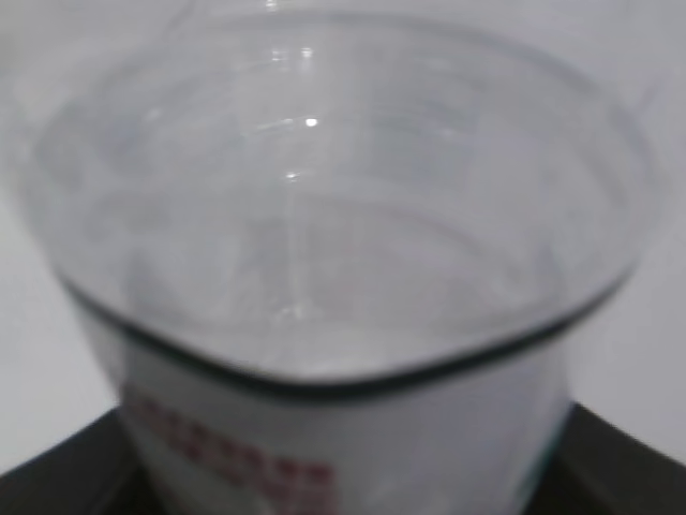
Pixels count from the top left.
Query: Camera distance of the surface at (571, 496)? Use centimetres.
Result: 6.3
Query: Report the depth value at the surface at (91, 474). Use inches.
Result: 2.6
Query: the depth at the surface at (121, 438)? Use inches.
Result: 3.0
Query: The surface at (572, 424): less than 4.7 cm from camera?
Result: no
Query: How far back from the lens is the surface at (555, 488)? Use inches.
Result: 2.7
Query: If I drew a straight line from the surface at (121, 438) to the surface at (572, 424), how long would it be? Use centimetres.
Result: 6.6
